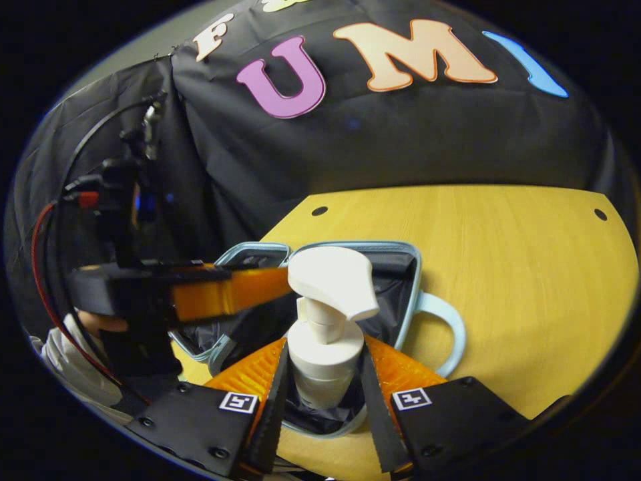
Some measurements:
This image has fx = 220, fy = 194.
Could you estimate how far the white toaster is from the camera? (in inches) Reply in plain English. I don't see any white toaster in this image.
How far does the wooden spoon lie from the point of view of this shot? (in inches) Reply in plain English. I can't spot any wooden spoon.
